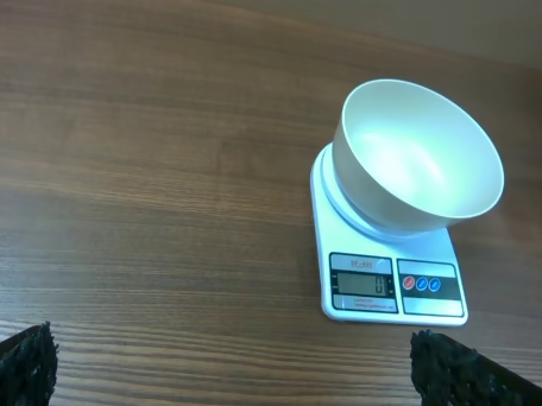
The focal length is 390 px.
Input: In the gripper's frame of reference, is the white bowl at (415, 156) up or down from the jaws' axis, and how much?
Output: In the end effector's frame, the vertical correction needed to align with the white bowl at (415, 156) is 59 mm down.
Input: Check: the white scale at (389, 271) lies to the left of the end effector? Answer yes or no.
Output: No
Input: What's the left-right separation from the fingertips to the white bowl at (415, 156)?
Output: Probably 194 mm right.
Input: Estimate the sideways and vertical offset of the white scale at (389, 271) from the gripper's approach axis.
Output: The gripper should go 144 mm right and 144 mm down.
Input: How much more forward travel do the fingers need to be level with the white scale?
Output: Approximately 245 mm.
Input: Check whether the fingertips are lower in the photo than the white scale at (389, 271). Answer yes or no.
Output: Yes.
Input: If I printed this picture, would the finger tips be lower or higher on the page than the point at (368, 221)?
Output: In the picture, the finger tips appear lower than the point at (368, 221).
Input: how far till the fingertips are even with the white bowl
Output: Looks like 347 mm.
